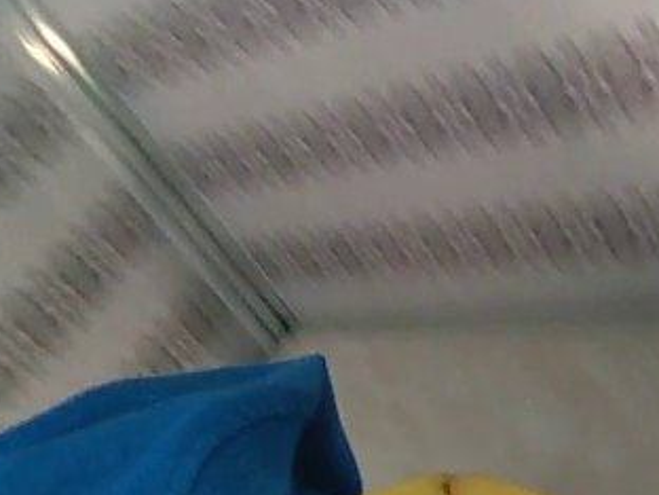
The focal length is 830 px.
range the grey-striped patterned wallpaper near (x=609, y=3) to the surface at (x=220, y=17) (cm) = 33.1
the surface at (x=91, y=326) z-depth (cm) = 85.3
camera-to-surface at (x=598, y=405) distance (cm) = 61.8
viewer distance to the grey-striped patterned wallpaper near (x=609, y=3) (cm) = 51.4
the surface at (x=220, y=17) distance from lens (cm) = 70.1
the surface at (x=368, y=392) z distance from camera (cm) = 78.8
